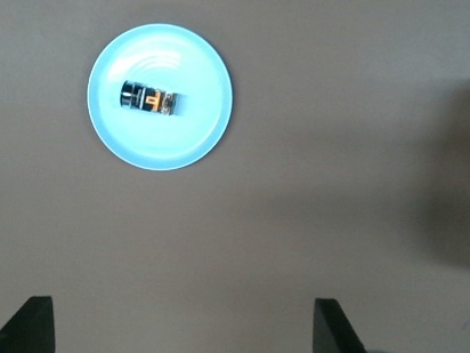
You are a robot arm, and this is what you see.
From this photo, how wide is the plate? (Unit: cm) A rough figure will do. 19 centimetres.
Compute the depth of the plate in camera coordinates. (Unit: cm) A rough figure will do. 58 centimetres.
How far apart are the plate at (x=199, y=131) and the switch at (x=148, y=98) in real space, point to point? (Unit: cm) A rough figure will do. 8 centimetres.
